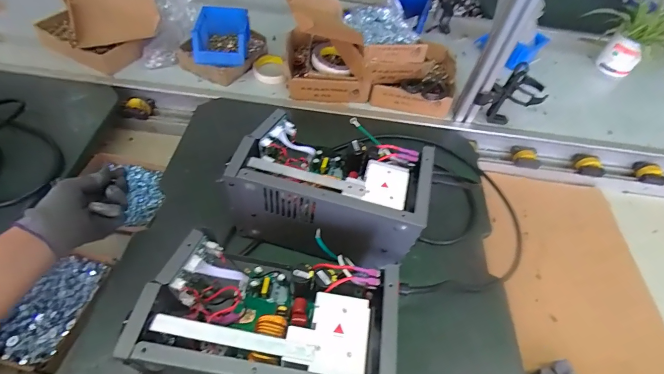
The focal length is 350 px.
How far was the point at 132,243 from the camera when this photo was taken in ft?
1.820

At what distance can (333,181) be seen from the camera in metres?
0.456

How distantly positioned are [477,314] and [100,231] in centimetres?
56.3

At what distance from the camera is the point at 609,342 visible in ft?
1.946

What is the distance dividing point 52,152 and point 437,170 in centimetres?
71.8

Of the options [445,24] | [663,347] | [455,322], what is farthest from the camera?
[445,24]

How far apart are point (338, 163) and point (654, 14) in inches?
38.66

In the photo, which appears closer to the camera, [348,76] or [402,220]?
[402,220]

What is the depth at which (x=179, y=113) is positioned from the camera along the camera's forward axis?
0.778m

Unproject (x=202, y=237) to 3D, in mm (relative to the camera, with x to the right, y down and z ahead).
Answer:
(-147, 57, 394)

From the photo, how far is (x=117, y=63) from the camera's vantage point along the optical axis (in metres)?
0.776

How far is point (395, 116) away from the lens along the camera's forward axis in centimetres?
78.3

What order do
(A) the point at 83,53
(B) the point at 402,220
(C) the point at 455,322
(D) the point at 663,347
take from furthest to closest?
(A) the point at 83,53 > (D) the point at 663,347 > (C) the point at 455,322 > (B) the point at 402,220

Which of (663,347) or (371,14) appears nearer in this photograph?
(663,347)

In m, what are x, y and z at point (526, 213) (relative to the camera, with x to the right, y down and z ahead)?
(0.411, 0.057, 0.738)

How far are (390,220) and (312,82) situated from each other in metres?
0.439

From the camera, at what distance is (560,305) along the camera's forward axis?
62.8 cm

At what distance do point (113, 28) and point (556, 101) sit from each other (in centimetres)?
113.5

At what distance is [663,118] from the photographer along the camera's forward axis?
0.865 metres

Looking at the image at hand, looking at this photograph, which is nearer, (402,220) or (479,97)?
(402,220)

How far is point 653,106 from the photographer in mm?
882

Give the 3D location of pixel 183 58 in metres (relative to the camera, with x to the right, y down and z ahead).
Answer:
(-0.335, -0.290, 0.788)

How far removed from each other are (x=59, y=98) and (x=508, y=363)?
93.4cm
